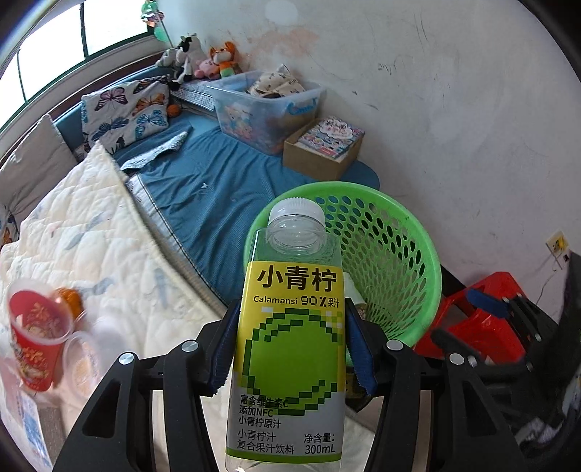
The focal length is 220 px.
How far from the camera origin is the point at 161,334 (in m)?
0.17

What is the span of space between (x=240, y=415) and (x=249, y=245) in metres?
0.21

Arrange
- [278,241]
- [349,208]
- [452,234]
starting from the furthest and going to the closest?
[452,234], [349,208], [278,241]

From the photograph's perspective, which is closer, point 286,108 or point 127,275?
point 127,275

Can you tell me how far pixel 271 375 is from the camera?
8.4 cm

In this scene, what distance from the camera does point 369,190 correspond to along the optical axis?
336mm

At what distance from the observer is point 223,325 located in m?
0.09

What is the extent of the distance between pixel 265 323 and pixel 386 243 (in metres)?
0.33

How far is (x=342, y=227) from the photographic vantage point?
404 mm

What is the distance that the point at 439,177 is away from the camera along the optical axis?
646 millimetres

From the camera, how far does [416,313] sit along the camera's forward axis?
0.26 m

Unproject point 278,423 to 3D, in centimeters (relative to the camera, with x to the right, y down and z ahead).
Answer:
(-0.5, 7.4, 7.2)

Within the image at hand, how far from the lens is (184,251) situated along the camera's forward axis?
58.0cm

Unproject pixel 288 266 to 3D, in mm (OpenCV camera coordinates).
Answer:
(-1, 10, 114)

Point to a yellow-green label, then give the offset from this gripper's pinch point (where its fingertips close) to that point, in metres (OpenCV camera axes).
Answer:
[289,338], offset (0.000, 0.006, -0.037)

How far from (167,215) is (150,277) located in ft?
1.71

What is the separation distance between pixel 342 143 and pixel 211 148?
52.9 cm

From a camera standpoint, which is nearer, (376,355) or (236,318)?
(376,355)
